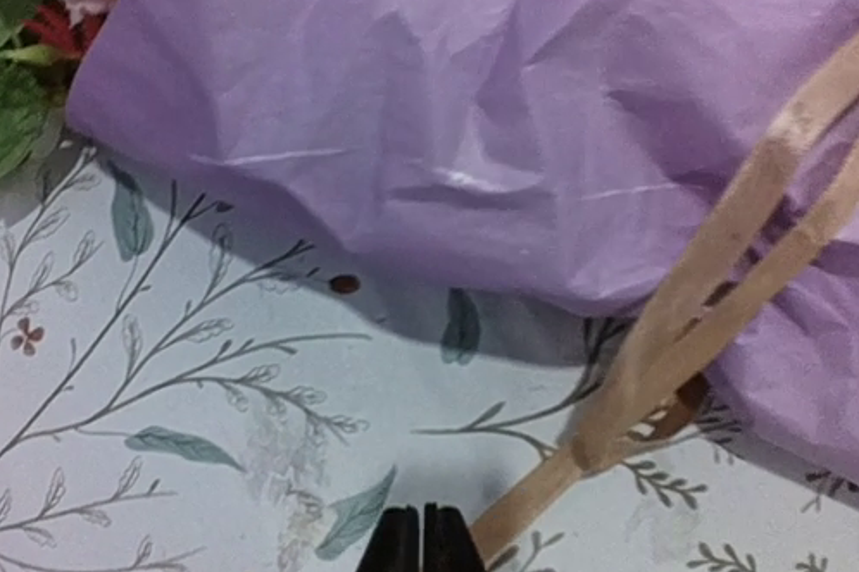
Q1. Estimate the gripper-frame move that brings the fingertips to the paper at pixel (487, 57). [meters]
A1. Move the gripper 0.012 m right, 0.071 m up and 0.048 m forward.

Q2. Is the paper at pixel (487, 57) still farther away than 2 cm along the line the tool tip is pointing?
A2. Yes.

